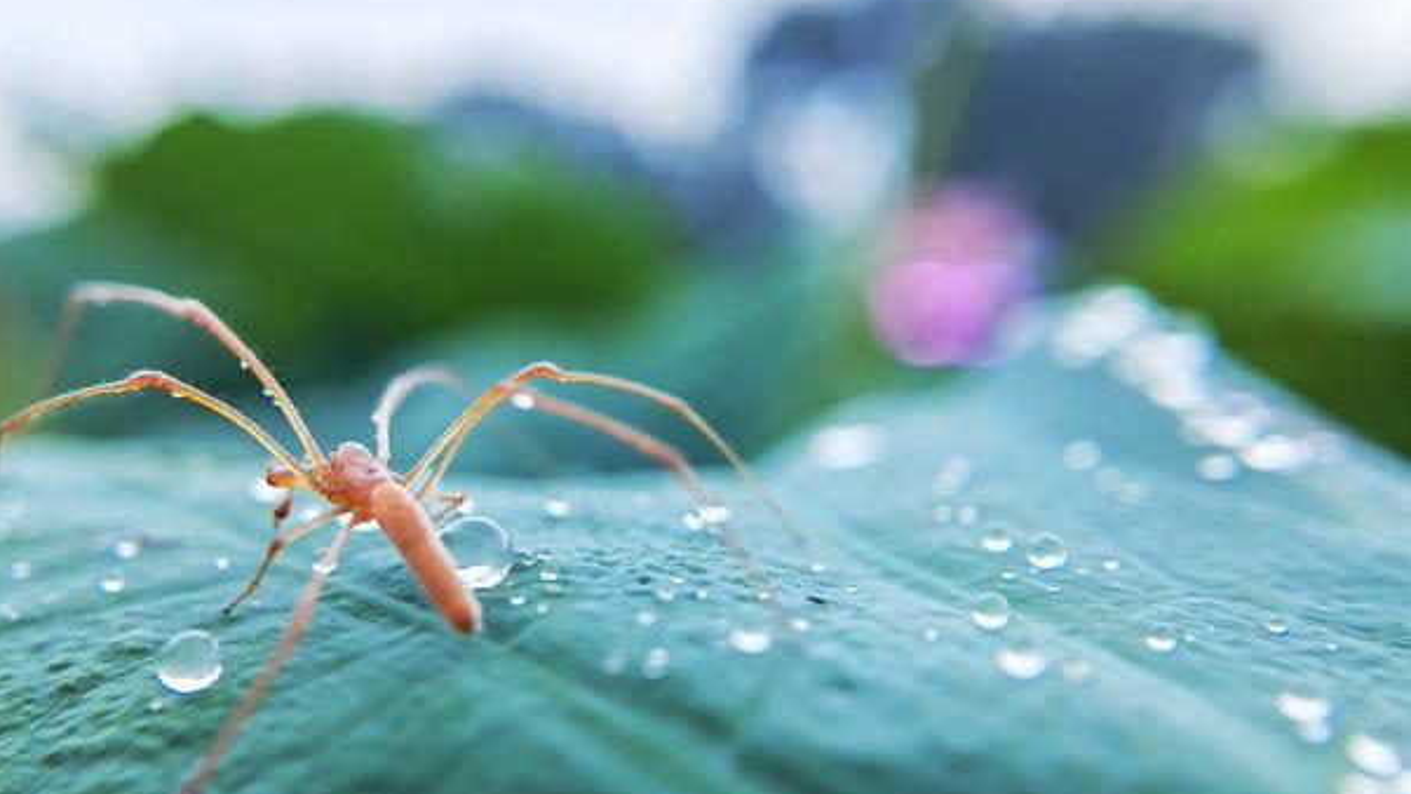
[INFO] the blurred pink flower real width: 4.7 inches.
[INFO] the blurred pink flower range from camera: 44.2 inches.
